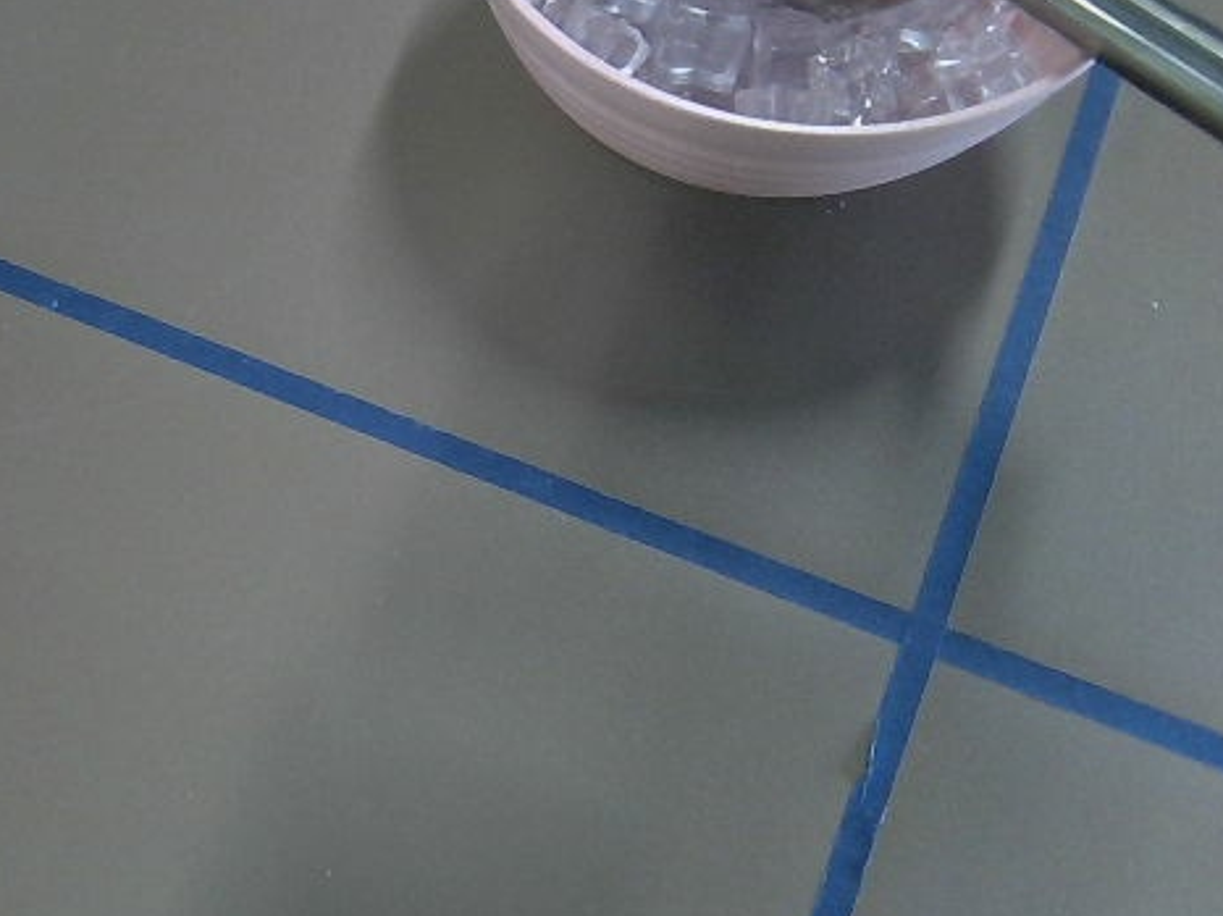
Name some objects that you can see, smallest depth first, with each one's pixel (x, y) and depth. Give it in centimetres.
1. clear ice cube: [830, 98]; 33.9 cm
2. clear ice cube: [877, 101]; 33.9 cm
3. clear ice cube: [762, 101]; 34.0 cm
4. clear ice cube: [859, 51]; 34.1 cm
5. clear ice cube: [786, 40]; 34.6 cm
6. clear ice cube: [696, 53]; 35.1 cm

